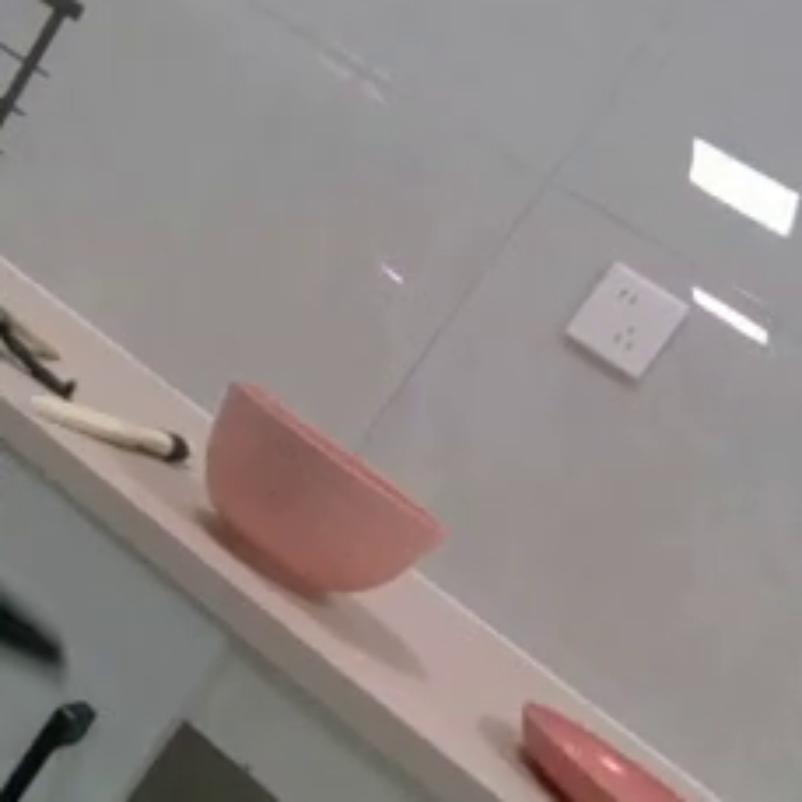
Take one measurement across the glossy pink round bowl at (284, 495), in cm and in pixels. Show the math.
True size ≈ 12.3 cm
Endpoints: (209, 441), (397, 576)
Apparent size = √((397 - 209)² + (576 - 441)²) = 231 px
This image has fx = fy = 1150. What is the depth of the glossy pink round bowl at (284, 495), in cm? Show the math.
Distance = focal length × true size / apparent size = 1150 × 12.3 / 231 = 61.2 cm
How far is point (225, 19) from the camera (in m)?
1.26
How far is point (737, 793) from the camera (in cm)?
100.2
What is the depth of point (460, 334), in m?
1.13
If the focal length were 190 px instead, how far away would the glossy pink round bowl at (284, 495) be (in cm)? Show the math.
Distance = focal length × true size / apparent size = 190 × 12.3 / 231 = 10.1 cm
